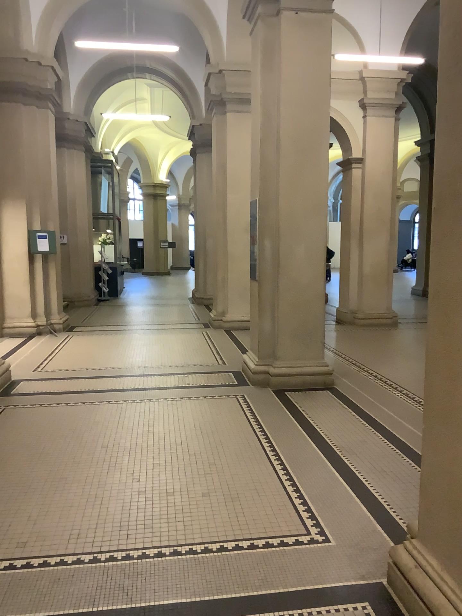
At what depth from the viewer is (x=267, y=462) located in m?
3.65

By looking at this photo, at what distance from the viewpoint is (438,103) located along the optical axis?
2.01 m

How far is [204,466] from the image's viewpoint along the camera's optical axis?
11.7 ft

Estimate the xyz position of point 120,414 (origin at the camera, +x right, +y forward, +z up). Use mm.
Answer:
(-998, 4656, -1025)

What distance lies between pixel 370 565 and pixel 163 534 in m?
1.07

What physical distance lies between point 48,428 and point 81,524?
1.62 meters

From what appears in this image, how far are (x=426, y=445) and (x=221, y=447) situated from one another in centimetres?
203

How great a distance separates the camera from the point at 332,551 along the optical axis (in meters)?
2.59

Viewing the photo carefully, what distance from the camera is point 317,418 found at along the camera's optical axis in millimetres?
4551

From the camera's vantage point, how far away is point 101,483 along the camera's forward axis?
3299 millimetres

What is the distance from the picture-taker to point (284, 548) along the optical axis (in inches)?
103

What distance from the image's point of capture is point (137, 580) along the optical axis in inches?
93.3

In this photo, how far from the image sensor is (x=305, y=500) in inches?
122

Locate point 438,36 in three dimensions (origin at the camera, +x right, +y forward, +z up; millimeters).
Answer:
(824, 2029, 1051)

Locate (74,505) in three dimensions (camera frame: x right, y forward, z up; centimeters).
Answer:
(-92, 303, -121)

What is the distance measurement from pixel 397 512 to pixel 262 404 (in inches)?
83.1
